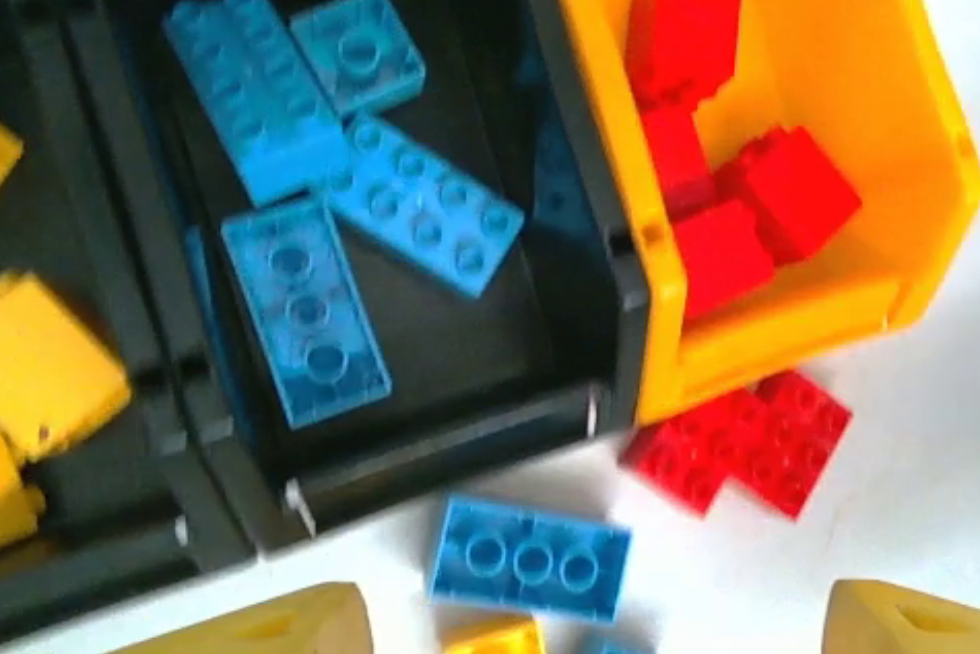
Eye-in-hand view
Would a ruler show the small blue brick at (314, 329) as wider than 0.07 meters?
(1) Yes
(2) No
2
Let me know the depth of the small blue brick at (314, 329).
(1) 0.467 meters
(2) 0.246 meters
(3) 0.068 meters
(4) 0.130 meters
2
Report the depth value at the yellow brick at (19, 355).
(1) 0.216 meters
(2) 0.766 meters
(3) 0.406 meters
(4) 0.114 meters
1
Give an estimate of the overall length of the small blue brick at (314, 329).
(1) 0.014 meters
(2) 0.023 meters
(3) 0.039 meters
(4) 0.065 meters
4
